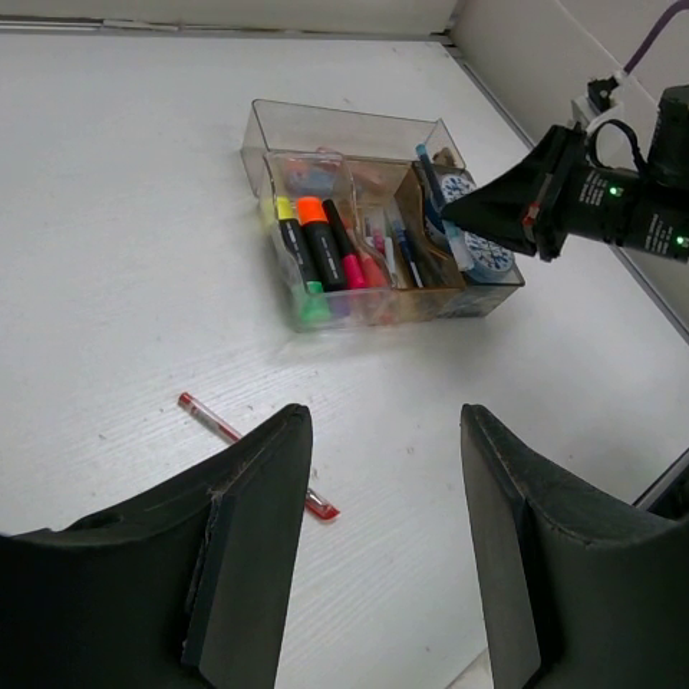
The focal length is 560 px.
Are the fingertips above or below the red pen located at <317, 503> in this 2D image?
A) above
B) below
A
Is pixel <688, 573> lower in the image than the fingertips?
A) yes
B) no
A
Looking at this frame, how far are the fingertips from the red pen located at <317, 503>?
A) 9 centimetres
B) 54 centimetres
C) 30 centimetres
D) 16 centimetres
C
